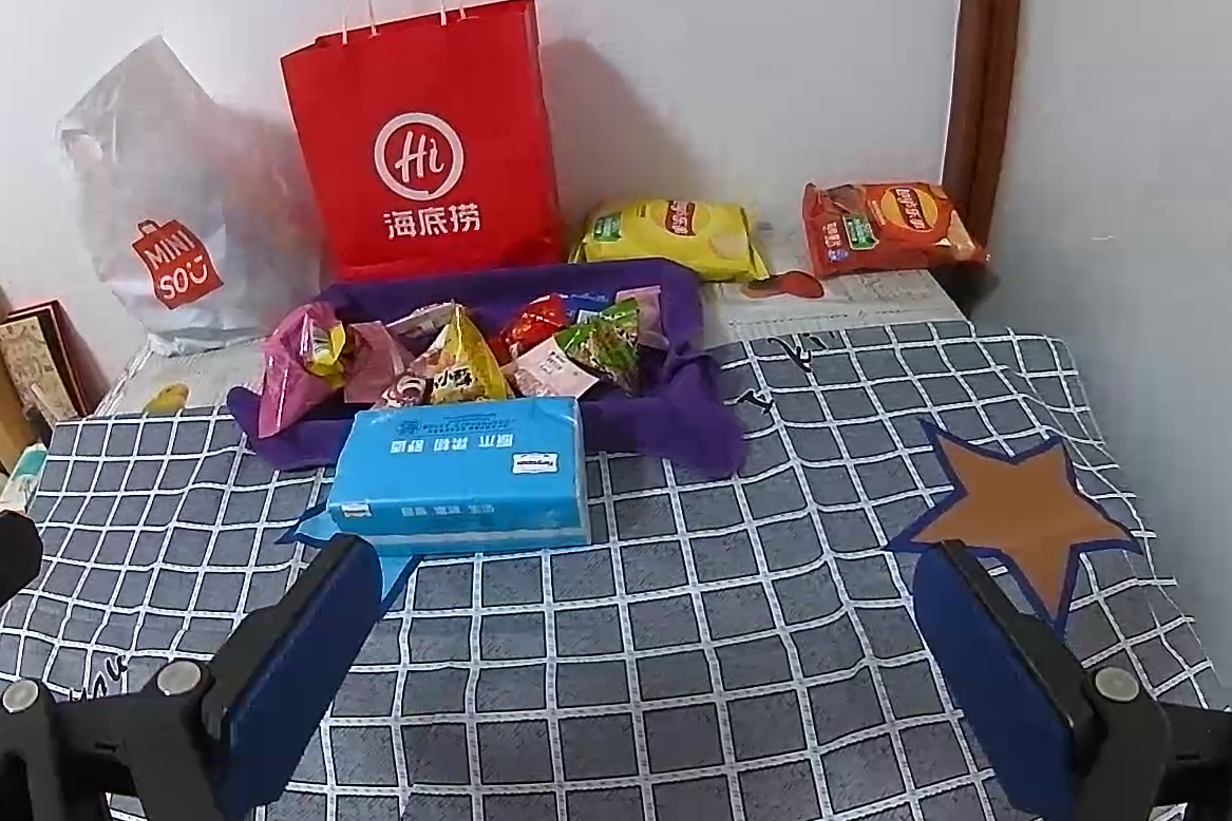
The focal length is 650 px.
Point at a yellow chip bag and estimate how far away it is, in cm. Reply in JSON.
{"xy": [708, 239], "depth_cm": 63.2}
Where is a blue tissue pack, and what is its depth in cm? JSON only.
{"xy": [438, 477], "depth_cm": 36.3}
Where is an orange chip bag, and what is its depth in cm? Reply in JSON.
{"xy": [855, 224], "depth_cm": 64.3}
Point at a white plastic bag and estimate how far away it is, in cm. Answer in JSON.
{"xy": [198, 224], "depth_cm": 49.1}
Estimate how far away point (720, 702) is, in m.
0.30
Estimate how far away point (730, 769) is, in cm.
27.2
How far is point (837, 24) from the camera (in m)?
0.61
